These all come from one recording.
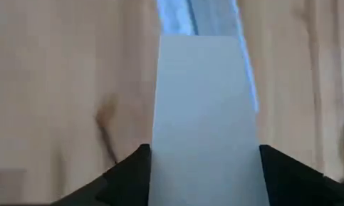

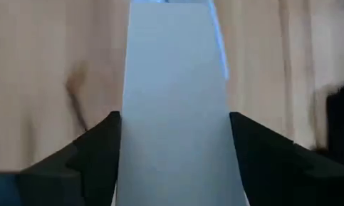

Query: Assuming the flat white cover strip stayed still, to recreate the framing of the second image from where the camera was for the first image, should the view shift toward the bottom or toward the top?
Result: toward the bottom
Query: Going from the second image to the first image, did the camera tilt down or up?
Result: up
